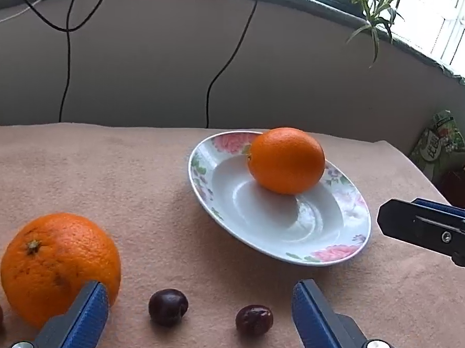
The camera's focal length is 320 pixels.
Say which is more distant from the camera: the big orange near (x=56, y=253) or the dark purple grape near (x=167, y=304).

The dark purple grape.

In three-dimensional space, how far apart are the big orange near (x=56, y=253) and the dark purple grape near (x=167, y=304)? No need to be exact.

Approx. 0.07 meters.

